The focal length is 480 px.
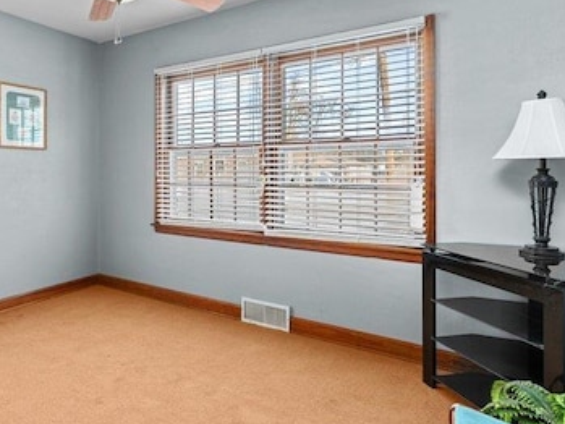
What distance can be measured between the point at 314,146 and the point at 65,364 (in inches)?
87.3

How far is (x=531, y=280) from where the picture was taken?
233 centimetres

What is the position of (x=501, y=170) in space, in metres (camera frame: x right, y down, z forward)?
(1.20, -0.25, 2.98)

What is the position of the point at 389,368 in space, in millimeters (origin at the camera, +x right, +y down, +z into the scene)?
(604, 922, 3168)

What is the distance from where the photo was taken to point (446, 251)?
2759 millimetres

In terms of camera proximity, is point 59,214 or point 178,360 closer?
point 178,360

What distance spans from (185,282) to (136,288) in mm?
594

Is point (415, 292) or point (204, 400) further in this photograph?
point (415, 292)

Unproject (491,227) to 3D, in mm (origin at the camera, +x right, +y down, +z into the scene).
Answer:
(1160, 69, 3047)

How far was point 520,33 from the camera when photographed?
9.39 feet

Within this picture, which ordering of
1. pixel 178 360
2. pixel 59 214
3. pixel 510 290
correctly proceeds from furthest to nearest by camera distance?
1. pixel 59 214
2. pixel 178 360
3. pixel 510 290

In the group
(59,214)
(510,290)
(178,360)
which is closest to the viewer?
(510,290)

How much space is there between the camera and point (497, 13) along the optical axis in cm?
291

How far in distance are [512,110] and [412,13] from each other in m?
0.85

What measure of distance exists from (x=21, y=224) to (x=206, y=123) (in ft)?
6.05

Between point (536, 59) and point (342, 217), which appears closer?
point (536, 59)

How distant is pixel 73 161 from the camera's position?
437cm

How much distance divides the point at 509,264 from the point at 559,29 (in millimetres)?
1322

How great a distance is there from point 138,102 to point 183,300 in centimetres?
189

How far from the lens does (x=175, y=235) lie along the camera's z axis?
4.25 meters

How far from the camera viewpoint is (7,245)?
377 centimetres

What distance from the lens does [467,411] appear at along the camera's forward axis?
1.68 metres

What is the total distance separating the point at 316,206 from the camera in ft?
11.8
